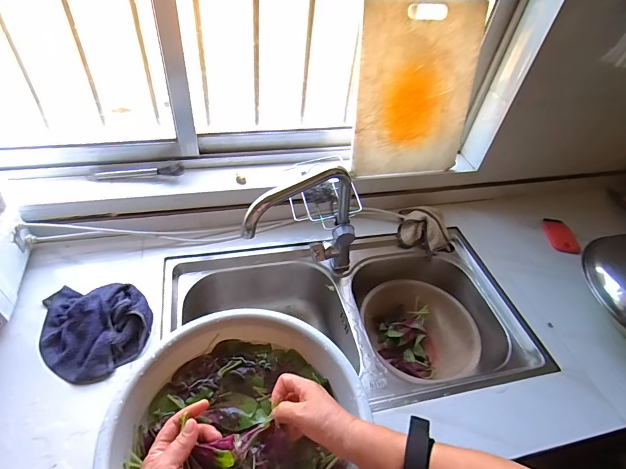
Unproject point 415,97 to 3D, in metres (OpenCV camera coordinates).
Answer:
(0.228, -0.306, 0.817)

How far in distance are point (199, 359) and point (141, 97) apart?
56.0cm

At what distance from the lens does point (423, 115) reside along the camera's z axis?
0.842 metres

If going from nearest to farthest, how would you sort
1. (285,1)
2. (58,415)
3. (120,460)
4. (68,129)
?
1. (120,460)
2. (58,415)
3. (285,1)
4. (68,129)

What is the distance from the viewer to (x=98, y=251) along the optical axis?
75.3 centimetres

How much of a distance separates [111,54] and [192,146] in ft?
0.742

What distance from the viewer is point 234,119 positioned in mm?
839

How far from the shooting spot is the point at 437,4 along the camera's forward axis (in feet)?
2.401

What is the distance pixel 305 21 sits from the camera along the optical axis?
0.725 meters

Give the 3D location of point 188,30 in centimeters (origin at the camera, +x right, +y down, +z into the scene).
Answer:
(-24.2, -39.3, 68.6)

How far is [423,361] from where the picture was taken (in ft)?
2.801

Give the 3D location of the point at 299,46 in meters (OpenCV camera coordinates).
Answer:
(-0.029, -0.394, 0.754)

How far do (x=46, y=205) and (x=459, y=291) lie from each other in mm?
921

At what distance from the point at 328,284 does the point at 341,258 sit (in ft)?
0.218

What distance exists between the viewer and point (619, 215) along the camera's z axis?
103.6cm

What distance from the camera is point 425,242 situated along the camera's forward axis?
0.895 meters

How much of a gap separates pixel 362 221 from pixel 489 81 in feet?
1.475

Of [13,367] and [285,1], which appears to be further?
[285,1]

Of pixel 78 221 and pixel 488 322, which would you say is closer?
pixel 78 221

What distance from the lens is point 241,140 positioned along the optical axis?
0.870 metres

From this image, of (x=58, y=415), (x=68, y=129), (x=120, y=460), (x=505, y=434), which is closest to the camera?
(x=120, y=460)

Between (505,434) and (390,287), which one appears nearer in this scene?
(505,434)

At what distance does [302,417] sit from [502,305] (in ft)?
1.850
